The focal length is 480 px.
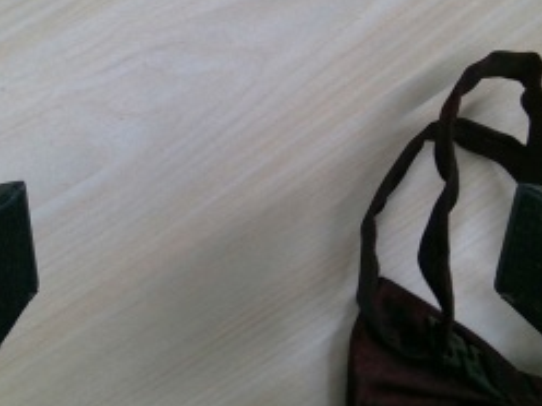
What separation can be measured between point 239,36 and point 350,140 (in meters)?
0.056

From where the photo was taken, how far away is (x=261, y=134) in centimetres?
16.8

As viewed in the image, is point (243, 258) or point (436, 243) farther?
point (243, 258)

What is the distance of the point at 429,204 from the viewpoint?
0.561 ft

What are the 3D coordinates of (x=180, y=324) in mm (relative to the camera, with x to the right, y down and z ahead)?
(-31, 41, 158)

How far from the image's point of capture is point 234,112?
16.8 cm

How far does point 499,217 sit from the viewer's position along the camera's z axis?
0.173m

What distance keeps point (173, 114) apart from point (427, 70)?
93mm

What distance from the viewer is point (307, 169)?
168 mm

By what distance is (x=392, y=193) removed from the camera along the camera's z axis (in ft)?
0.558

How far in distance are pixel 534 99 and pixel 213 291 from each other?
0.124 meters

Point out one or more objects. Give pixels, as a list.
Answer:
- bow tie (425, 396)

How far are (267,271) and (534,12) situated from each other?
0.457 feet

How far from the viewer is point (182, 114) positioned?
0.167 meters

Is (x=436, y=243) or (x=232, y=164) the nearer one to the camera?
(x=436, y=243)

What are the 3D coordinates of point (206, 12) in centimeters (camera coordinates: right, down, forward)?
(-2.4, -7.0, 17.2)

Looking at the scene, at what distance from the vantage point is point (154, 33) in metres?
0.169
